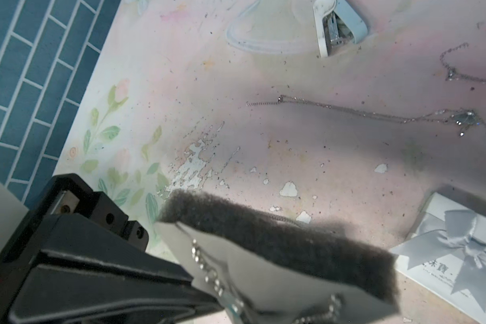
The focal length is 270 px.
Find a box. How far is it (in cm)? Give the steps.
Location: (463, 255)
Endpoints: (436, 294), (485, 217)
Apparent span = √((485 - 436)² + (294 - 217)²) = 91 px
Real span ≈ 7.2 cm
Depth = focal length · real span / apparent span = 270 · 7.2 / 91 = 21.4 cm
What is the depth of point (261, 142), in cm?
35.1
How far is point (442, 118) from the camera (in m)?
0.267
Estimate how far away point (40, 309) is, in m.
0.098
